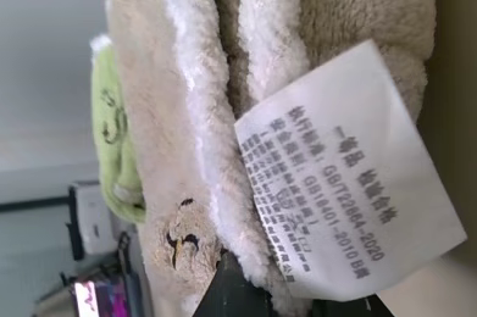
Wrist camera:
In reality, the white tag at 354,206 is 2cm wide.
